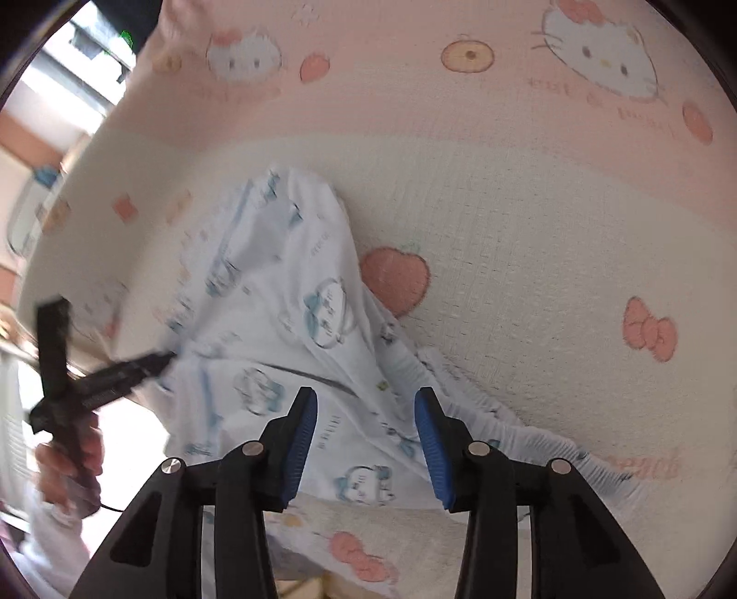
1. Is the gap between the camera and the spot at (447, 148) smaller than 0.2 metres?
no
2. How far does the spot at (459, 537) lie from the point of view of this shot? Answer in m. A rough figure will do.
0.15 metres
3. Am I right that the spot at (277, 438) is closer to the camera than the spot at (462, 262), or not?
yes
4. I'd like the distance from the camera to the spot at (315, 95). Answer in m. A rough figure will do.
0.32 metres
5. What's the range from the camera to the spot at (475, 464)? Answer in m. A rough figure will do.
0.07 metres
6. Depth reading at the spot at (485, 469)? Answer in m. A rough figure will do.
0.07 metres
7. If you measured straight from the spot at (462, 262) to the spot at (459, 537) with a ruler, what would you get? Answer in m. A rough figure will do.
0.21 metres
